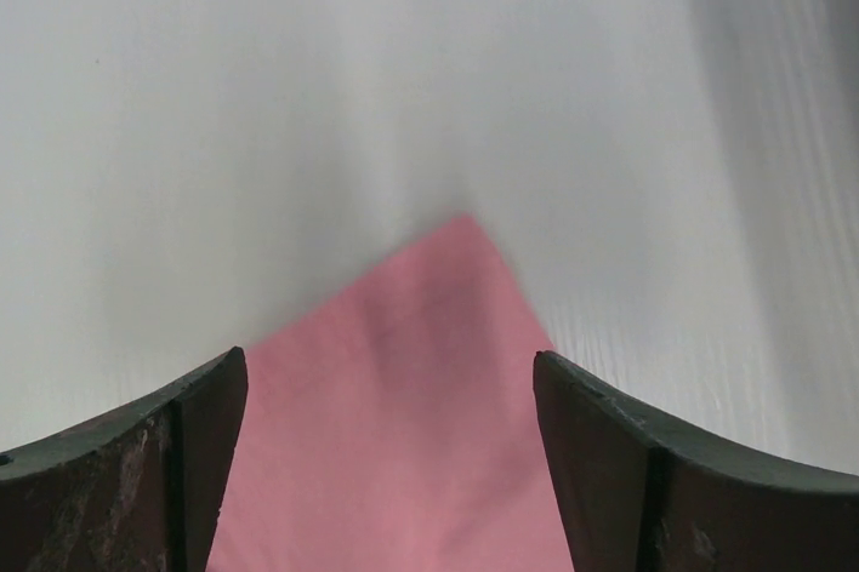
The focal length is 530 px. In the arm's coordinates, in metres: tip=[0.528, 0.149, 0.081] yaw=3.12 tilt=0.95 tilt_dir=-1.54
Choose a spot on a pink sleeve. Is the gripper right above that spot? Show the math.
Pink sleeve: at (434, 359)
Going straight down, the gripper lands at: (401, 354)
Offset right in the image ≈ 0.012 m
Offset up in the image ≈ -0.002 m
Image right, in the arm's axes = (cos(yaw), sin(yaw)) = (cos(3.12), sin(3.12)) = (-1.000, 0.022)
Image up, in the arm's axes = (-sin(yaw), cos(yaw)) = (-0.022, -1.000)
Move = offset right · image right + offset up · image up = 0.012 · (-1.000, 0.022) + (-0.002) · (-0.022, -1.000) = (-0.012, 0.002) m
Goal = tip + move = (0.528, 0.149) + (-0.012, 0.002) = (0.516, 0.151) m
Distance to move = √((-0.012)² + 0.002²) = 0.012 m
Lined up (within 0.02 m)? 0.012 < 0.02, so yes
